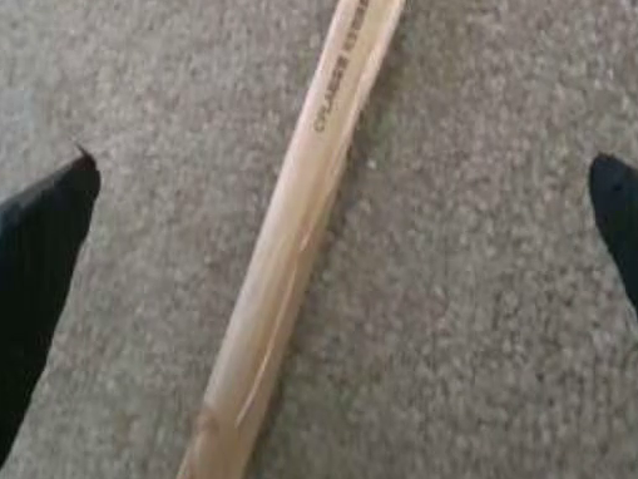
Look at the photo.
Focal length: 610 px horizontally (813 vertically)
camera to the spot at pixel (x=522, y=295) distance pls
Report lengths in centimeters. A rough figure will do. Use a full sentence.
Seen from the camera, the spot at pixel (x=522, y=295) lies at a depth of 14 cm.

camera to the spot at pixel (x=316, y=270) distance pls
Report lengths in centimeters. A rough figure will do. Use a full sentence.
Seen from the camera, the spot at pixel (x=316, y=270) lies at a depth of 16 cm.

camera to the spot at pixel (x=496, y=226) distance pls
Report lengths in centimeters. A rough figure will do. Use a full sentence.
Seen from the camera, the spot at pixel (x=496, y=226) lies at a depth of 15 cm.

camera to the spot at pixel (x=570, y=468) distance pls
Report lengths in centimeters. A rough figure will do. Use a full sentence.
Seen from the camera, the spot at pixel (x=570, y=468) lies at a depth of 13 cm.

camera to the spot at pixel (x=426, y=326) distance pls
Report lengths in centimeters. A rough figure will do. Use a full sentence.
Seen from the camera, the spot at pixel (x=426, y=326) lies at a depth of 15 cm.

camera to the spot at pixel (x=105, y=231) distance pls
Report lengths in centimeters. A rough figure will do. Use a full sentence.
Seen from the camera, the spot at pixel (x=105, y=231) lies at a depth of 18 cm.

